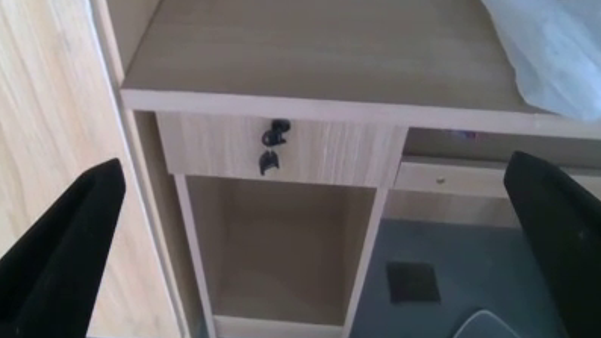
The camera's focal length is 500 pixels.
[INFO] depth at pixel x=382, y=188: 24 in.
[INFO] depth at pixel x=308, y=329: 35 in.
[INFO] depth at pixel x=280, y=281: 37 in.
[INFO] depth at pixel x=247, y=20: 23 in.
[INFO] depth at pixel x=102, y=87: 19 in.
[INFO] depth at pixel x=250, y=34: 22 in.
